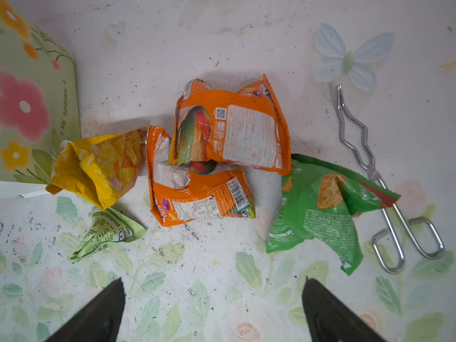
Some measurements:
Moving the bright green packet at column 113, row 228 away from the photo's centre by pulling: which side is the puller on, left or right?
left
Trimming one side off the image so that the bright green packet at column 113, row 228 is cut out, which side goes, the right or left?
left
